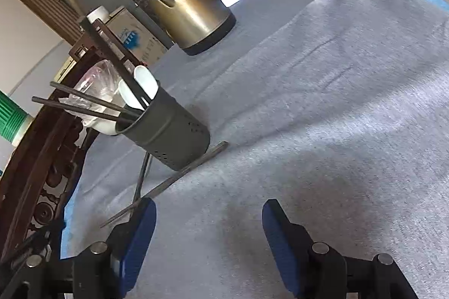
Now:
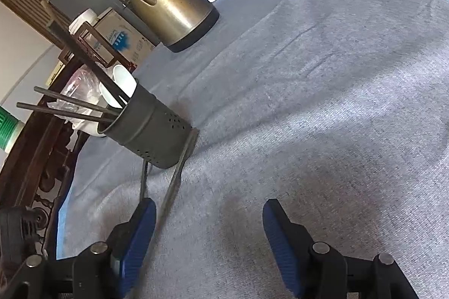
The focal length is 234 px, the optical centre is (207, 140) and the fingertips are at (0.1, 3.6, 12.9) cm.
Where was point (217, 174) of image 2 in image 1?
[235, 179]
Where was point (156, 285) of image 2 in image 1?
[168, 286]
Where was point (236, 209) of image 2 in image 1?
[254, 214]
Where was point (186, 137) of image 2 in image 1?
[205, 141]
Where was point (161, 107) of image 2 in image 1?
[181, 110]
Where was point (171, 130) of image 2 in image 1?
[190, 133]
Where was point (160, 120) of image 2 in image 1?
[180, 123]
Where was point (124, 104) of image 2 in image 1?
[146, 106]
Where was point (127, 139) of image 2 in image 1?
[146, 141]
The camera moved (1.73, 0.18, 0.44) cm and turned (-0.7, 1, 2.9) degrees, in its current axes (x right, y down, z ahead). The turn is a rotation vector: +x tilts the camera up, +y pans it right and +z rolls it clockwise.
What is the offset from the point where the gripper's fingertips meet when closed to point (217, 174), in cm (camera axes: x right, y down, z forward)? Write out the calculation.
In image 1: (235, 179)
Lens distortion: small
Without the rotation = (235, 179) rotated by (0.7, -1, -2.9) degrees = (233, 175)
Shift in x = 233 - 217 = 16 px
Pixels from centre = 233 - 207 = 26 px
Depth = (focal length × move right - pixels from centre × move ahead) / shift = (234 × 1.73 - 26 × 0.44) / 16 = (404.82 - 11.44) / 16 = 393.38 / 16 = 24.6 cm
Right of the camera = (x - centre x) × depth / focal length = (217 - 207) × 24.6 / 234 = 1.1 cm
Down from the camera = (y - centre y) × depth / focal length = (174 - 140) × 24.6 / 234 = 3.6 cm
From the fingertips = (right, down, depth) - fingertips = (1.1, 3.6, 24.6) - (0.1, 3.6, 12.9) = (1.0, 0.0, 11.7) cm
If I closed now, would that point be between the fingertips? no
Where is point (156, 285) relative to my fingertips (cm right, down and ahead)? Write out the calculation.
In image 1: (168, 286)
Lens distortion: too large to triangulate
Estimated depth ≈ 21.2 cm
Right of the camera ≈ -5.5 cm
Down from the camera ≈ 15.5 cm
From the fingertips = (right, down, depth) - fingertips = (-5.5, 15.5, 21.2) - (0.1, 3.6, 12.9) = (-5.6, 11.9, 8.3) cm
If I closed now, would that point be between the fingertips? no
